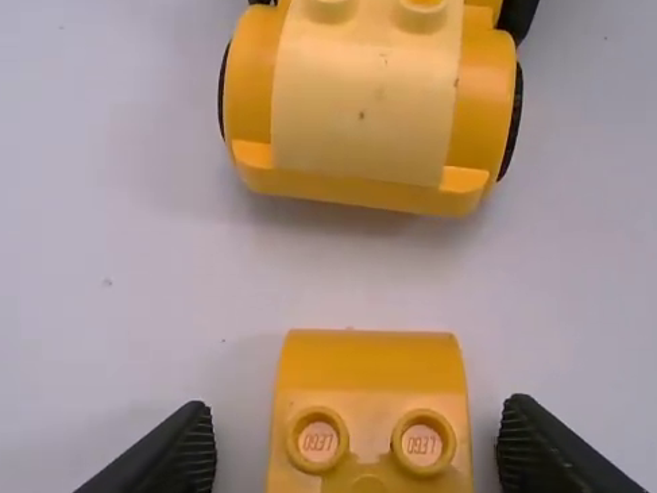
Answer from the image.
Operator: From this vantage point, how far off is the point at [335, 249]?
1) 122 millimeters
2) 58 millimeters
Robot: 1
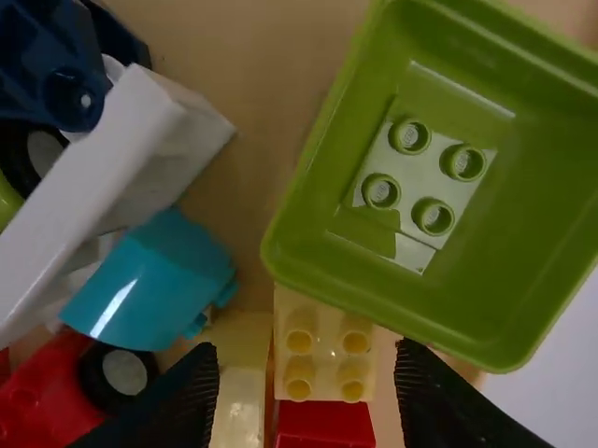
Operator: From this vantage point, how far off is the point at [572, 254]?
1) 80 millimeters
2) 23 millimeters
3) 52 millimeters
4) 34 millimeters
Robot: 1
